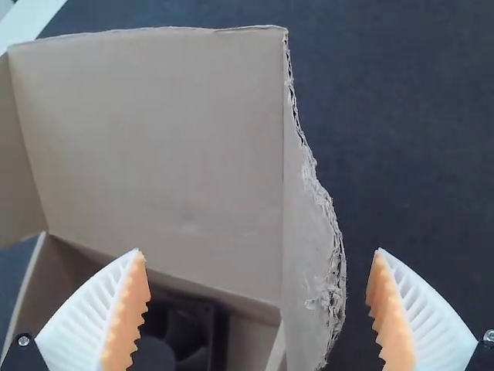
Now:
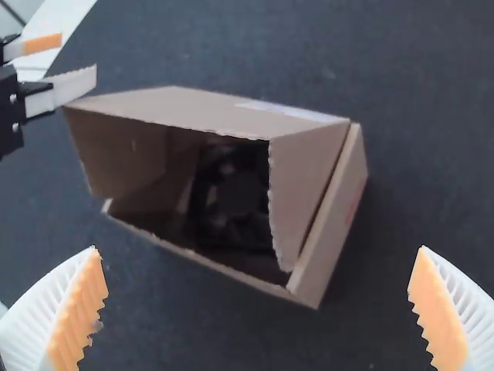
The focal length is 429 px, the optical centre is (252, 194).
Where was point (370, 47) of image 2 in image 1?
[340, 151]
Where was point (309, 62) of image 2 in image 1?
hidden
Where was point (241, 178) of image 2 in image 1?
[154, 348]
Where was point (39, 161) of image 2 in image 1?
out of view
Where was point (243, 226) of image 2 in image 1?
out of view
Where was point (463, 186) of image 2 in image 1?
hidden
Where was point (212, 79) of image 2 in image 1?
hidden
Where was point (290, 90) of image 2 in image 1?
hidden
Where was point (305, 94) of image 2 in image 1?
hidden
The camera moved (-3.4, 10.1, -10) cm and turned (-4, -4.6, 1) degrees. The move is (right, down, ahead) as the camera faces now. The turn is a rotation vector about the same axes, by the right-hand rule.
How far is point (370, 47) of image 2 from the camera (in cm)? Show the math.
Match in image 1: (340, 151)
Lens distortion: too large to triangulate
Estimated depth ≈ 42.2 cm
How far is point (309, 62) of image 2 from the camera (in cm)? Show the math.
Match in image 1: hidden, so can't triangulate
Estimated depth ≈ 43.9 cm
